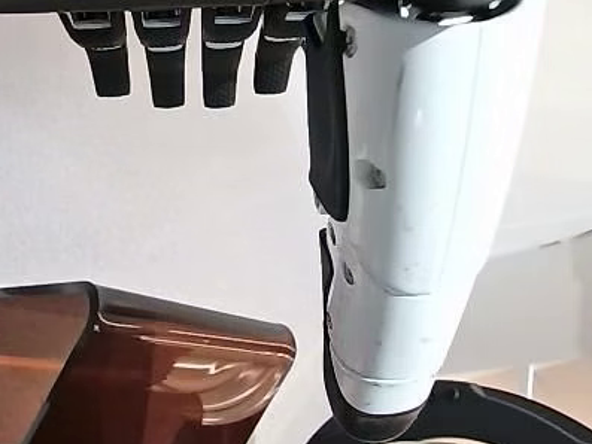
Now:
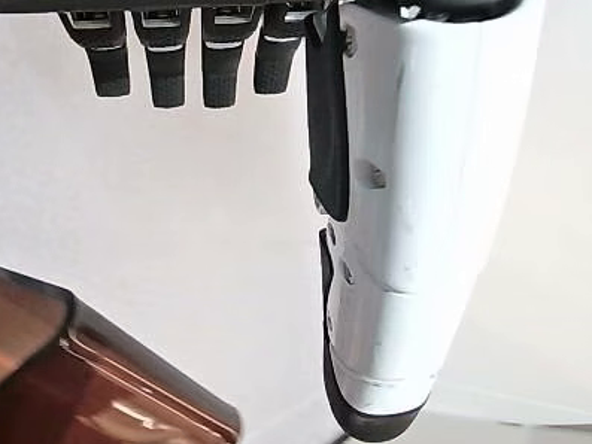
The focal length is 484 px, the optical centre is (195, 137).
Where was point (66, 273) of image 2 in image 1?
[93, 268]
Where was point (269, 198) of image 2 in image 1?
[259, 129]
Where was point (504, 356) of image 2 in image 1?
[526, 188]
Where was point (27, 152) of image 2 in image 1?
[11, 174]
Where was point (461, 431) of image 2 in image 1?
[509, 268]
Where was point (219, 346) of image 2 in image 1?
[263, 279]
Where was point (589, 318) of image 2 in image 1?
[591, 123]
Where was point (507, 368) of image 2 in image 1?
[532, 197]
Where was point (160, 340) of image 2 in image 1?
[205, 294]
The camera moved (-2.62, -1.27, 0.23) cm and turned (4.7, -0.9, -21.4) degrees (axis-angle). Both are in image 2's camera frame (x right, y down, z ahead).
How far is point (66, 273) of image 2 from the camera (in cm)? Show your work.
Match in image 1: (93, 268)
Lens distortion: small
Corrected for the turn = (93, 268) rotated by (-4.7, 0.9, 21.4) degrees = (50, 264)
Shift in x = 50 - 66 = -16 px
Pixels from centre = 50 - 195 = -145 px
Depth = (focal length × move right - pixels from centre × move ahead) / shift = (484 × (-2.62) - (-145) × 0.23) / (-16) = (-1268.08 - (-33.35)) / (-16) = -1234.73 / (-16) = 77.2 cm
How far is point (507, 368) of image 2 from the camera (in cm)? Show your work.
Match in image 1: (532, 197)
Lens distortion: small
Corrected for the turn = (532, 197) rotated by (-4.7, 0.9, 21.4) degrees = (497, 363)
Shift in x = 497 - 507 = -10 px
Pixels from centre = 497 - 195 = 302 px
Depth = (focal length × move right - pixels from centre × move ahead) / shift = (484 × (-2.62) - 302 × 0.23) / (-10) = (-1268.08 - 69.46) / (-10) = -1337.54 / (-10) = 133.8 cm
